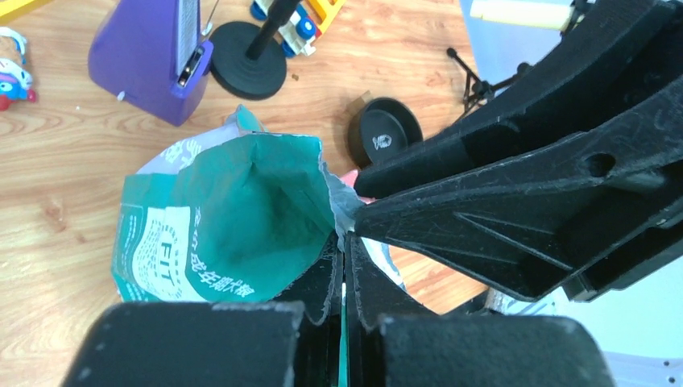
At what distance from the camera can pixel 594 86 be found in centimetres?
12.2

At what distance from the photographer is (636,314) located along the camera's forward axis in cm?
68.3

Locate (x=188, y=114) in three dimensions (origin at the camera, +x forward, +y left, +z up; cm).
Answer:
(41.8, 19.2, 9.9)

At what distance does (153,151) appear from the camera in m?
0.400

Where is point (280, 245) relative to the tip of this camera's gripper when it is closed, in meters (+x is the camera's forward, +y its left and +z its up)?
(0.016, 0.030, -0.006)

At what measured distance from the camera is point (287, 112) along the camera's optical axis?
504mm

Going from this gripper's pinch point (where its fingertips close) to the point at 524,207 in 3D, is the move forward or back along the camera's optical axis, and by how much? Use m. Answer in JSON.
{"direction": "back", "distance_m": 0.030}

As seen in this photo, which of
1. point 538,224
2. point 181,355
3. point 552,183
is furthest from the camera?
point 538,224

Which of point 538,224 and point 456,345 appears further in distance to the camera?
point 538,224

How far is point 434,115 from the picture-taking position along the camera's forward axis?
0.681 metres

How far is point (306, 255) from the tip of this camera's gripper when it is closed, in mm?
22

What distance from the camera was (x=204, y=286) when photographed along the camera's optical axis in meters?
0.170

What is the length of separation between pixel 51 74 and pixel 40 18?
0.200 ft

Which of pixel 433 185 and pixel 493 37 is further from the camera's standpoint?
pixel 493 37

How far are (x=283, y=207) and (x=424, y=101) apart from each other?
568 mm

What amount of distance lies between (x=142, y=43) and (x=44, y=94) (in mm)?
140

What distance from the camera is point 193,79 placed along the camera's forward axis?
0.375m

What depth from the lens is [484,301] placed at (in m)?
0.678

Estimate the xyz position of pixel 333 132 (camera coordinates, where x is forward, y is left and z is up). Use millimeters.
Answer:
(543, 23, 100)

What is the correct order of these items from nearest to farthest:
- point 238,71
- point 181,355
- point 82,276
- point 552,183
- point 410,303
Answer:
point 181,355, point 410,303, point 552,183, point 82,276, point 238,71

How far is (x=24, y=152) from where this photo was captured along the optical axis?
1.109 ft

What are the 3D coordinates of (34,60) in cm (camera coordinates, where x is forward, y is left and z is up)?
(35.3, 32.2, 13.9)

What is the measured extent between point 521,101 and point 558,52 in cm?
2.2

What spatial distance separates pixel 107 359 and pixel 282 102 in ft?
1.639

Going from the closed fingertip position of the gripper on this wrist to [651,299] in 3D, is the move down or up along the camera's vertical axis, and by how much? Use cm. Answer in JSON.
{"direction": "down", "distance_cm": 17.9}

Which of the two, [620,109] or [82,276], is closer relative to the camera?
[620,109]

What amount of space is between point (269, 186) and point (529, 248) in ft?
0.362
